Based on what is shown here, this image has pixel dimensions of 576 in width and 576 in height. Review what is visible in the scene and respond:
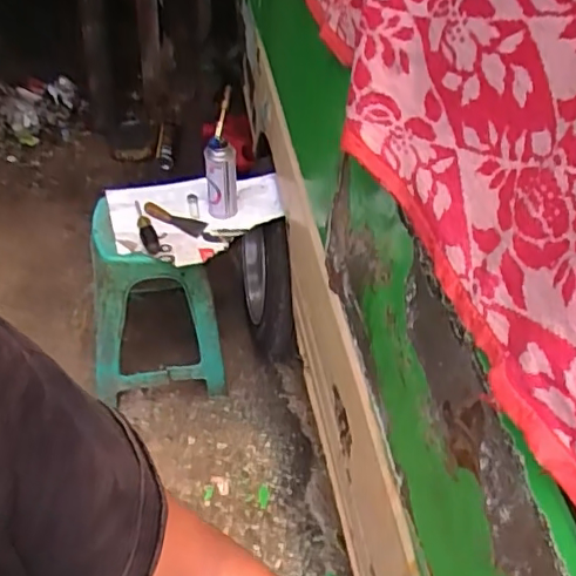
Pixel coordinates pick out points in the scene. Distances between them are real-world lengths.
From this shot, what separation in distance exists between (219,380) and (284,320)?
0.221 m

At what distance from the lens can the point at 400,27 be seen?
0.794 m

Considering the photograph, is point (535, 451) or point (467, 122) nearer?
point (535, 451)

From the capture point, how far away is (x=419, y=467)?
789 millimetres

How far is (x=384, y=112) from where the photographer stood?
79.8 centimetres

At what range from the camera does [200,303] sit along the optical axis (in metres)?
1.490

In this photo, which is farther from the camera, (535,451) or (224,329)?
(224,329)

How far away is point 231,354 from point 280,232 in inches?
18.34

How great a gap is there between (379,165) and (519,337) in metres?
0.318

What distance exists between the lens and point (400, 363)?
84.4cm

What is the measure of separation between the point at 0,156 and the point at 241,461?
1406 millimetres

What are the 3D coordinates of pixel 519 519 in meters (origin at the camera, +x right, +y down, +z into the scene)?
(0.205, 0.205, 0.579)

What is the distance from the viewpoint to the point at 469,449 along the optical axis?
660mm

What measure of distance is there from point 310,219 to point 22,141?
139.6 cm

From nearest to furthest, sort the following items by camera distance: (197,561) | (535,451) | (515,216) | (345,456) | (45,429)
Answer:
(45,429) < (197,561) < (535,451) < (515,216) < (345,456)

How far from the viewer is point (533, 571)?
1.820 feet

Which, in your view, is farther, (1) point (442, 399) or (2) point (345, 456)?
(2) point (345, 456)

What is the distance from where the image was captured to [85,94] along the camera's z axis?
2419 mm

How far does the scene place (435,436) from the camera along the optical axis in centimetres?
74.0

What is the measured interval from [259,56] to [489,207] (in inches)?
42.56

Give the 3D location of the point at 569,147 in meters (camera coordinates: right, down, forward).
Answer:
(0.235, -0.117, 0.549)

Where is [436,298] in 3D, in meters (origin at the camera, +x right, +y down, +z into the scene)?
(0.164, 0.012, 0.725)

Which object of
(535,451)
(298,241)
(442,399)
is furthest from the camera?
(298,241)
